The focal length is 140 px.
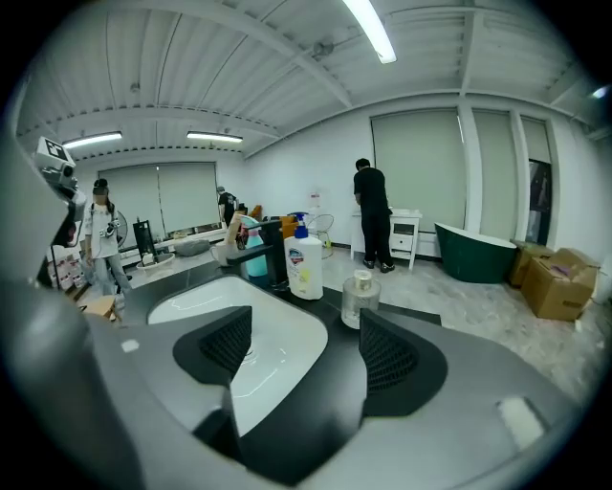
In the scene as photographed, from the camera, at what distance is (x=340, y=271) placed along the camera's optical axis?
6.623ft

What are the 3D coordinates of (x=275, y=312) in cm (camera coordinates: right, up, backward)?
(-7.1, -16.4, -31.0)

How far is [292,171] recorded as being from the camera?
3.411m

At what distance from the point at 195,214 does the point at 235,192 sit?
1.492m

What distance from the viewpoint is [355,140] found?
2349mm

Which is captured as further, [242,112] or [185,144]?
[185,144]

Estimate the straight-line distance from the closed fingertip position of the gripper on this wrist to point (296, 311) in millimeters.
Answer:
225

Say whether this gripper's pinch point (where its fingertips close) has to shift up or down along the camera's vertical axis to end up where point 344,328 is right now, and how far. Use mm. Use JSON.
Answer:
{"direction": "down", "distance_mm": 110}

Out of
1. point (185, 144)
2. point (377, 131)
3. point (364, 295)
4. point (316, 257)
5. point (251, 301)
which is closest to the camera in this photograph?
point (364, 295)

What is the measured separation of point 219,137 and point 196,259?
2.677 m

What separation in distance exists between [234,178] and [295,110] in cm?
302.7

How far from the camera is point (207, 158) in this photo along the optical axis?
11.620ft

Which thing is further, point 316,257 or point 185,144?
point 185,144

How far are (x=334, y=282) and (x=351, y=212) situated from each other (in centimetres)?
156.7

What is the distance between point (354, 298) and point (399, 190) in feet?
8.857

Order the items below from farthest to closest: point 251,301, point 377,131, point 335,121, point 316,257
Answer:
point 335,121 > point 377,131 > point 251,301 > point 316,257

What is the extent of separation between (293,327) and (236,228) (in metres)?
0.409

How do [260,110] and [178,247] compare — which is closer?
[260,110]

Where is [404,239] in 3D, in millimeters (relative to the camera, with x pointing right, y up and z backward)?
(1393, 24, -1816)

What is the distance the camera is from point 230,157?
13.462 feet

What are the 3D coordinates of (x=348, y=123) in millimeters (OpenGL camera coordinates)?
(824, 2311, -2318)

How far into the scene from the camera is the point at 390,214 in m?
1.872

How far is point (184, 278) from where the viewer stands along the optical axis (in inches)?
17.65

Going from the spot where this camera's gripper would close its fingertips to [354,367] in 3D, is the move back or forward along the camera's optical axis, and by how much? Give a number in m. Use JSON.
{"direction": "forward", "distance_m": 0.058}

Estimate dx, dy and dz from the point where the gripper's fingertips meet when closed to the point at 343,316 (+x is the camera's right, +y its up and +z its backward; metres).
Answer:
(0.079, -0.092, -0.149)

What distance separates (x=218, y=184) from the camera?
401.5cm

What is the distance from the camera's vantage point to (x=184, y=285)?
0.400 meters
